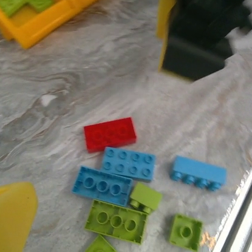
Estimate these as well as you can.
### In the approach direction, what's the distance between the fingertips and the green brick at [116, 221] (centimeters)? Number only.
11.1

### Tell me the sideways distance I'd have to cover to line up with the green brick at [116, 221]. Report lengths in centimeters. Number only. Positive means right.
-4.0

